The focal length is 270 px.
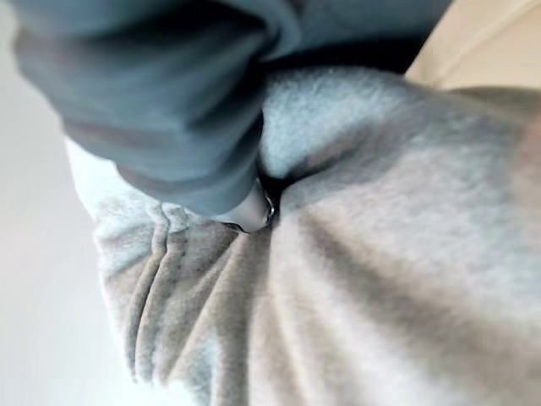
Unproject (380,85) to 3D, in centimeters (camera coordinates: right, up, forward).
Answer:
(2.9, 3.2, 6.5)

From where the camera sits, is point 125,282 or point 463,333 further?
point 125,282

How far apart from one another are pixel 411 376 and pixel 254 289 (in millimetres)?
51

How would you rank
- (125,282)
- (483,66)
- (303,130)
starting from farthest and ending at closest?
1. (483,66)
2. (125,282)
3. (303,130)

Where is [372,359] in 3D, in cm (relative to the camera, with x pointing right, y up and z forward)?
(2.6, -3.3, 6.1)

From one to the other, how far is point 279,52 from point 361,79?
2.2cm

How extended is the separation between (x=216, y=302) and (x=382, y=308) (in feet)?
0.169

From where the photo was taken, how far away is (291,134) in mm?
76

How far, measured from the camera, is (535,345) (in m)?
0.050

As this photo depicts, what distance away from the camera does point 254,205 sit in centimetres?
8.9

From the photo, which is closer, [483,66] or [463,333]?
[463,333]

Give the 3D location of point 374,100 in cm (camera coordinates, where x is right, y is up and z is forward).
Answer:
(2.8, 2.9, 6.6)

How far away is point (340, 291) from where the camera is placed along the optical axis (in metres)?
0.071

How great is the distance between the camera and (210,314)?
88 mm

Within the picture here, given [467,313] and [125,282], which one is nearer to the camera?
[467,313]

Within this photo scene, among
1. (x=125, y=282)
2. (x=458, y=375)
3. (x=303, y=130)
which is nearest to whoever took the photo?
(x=458, y=375)

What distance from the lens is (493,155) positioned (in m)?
0.052

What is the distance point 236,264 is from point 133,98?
69mm

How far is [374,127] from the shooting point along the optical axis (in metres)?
0.068

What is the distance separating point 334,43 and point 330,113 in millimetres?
16

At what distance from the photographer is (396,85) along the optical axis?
0.063 metres

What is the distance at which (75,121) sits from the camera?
5.2cm

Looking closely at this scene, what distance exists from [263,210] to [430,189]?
1.96 inches
